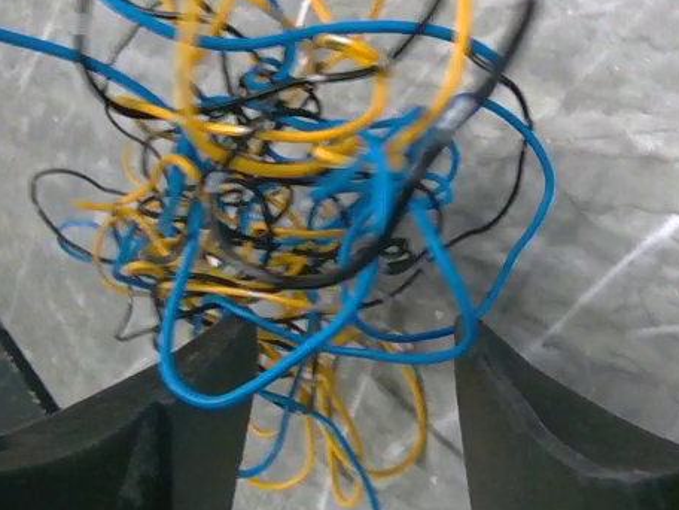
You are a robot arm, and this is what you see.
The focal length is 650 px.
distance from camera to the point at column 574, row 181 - 15.0 cm
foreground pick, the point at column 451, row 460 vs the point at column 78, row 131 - the point at column 451, row 460
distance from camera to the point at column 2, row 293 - 36.4 cm
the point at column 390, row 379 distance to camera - 18.4 cm
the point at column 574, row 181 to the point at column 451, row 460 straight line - 7.9 cm
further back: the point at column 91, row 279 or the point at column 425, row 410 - the point at column 91, row 279
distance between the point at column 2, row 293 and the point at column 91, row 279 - 9.8 cm
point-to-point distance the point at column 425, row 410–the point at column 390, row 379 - 1.4 cm
